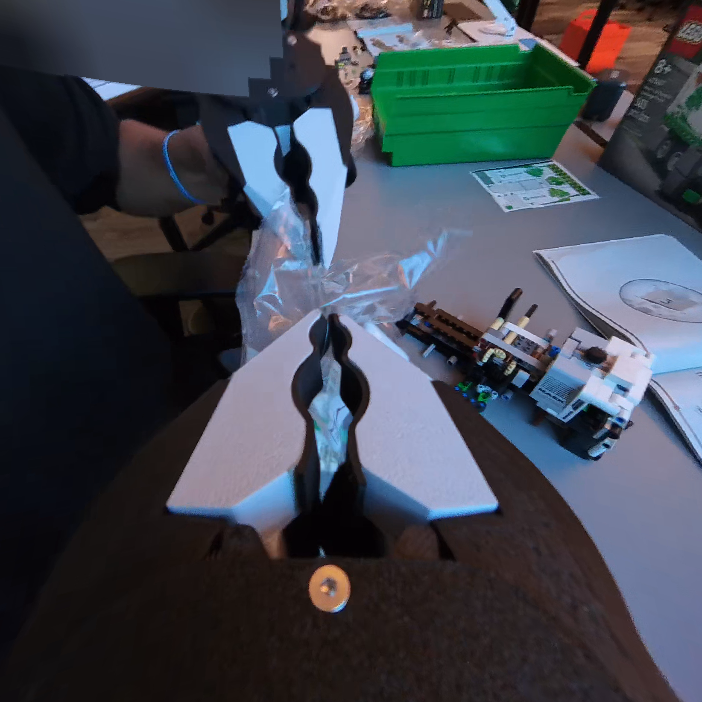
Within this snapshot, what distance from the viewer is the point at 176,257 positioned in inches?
19.80

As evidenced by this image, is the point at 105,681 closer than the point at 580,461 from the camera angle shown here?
Yes

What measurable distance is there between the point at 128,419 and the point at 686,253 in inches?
24.85

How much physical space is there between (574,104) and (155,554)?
0.695m

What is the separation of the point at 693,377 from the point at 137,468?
42.9cm

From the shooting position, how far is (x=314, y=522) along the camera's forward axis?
241mm

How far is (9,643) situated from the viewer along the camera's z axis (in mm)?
188

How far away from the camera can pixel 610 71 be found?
65.4 cm

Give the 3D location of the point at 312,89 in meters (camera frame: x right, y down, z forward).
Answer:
(-0.024, -0.156, 0.205)

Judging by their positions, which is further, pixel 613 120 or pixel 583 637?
pixel 613 120

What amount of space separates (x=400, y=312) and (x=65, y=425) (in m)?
0.234

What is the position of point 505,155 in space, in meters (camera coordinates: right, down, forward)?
(0.247, -0.316, 0.572)

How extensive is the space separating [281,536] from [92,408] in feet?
0.547

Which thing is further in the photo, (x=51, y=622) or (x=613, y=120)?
(x=613, y=120)

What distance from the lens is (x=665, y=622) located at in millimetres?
226

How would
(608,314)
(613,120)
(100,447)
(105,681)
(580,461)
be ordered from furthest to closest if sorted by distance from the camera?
(613,120) → (608,314) → (580,461) → (100,447) → (105,681)

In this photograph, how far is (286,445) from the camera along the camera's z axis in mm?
76

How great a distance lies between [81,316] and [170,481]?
0.821 ft

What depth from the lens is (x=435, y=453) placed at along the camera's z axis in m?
0.076

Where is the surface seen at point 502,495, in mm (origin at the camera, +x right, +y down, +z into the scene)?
(29, 28, 67)

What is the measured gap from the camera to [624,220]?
1.578 ft

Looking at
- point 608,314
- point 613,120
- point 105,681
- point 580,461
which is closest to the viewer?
point 105,681

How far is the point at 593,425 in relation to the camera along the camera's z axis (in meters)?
0.267
